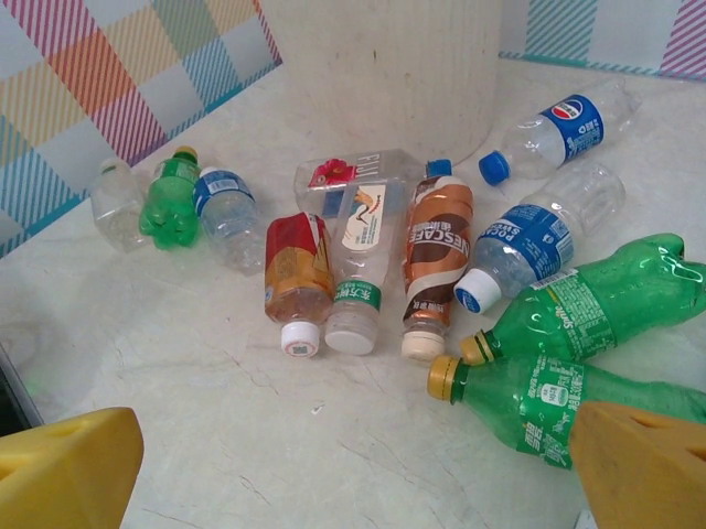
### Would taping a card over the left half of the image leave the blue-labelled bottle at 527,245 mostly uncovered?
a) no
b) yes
b

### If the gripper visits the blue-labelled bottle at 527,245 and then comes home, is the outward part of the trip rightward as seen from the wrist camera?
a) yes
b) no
a

